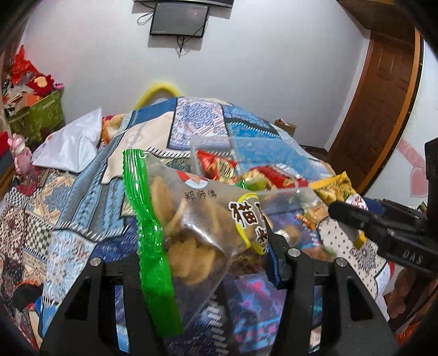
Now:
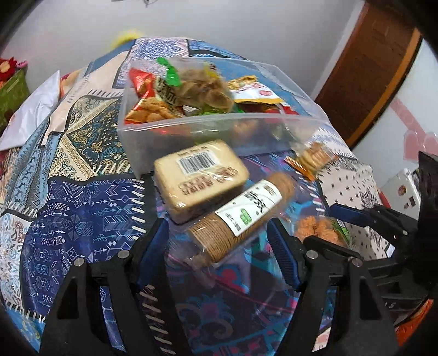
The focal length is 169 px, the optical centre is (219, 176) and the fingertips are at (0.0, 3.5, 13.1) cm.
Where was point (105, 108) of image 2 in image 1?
[163, 166]
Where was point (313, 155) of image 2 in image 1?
[316, 211]
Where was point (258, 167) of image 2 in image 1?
[278, 221]
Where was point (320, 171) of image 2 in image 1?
[320, 222]
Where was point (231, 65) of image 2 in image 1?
[262, 144]
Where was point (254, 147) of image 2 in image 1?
[276, 208]
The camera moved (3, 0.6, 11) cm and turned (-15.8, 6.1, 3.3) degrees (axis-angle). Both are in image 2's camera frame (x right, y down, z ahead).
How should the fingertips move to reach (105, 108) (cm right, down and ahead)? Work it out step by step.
Match in image 1: (163, 166)
Lens distortion: too large to triangulate
Depth ≈ 22.7 cm
Right of the camera ≈ -19.9 cm
Down from the camera ≈ -11.9 cm
From the fingertips = (right, down, depth) − fingertips = (-19.9, -11.9, 22.7) − (0.0, 3.5, 13.1) = (-19.9, -15.4, 9.6) cm
Between the fingers? no
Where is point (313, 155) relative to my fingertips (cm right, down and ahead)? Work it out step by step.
Match in image 1: (316, 211)
Lens distortion: too large to triangulate
Depth ≈ 20.8 cm
Right of the camera ≈ 13.2 cm
Down from the camera ≈ -3.0 cm
From the fingertips = (right, down, depth) − fingertips = (13.2, -3.0, 20.8) − (0.0, 3.5, 13.1) = (13.2, -6.5, 7.7) cm
Between the fingers? no
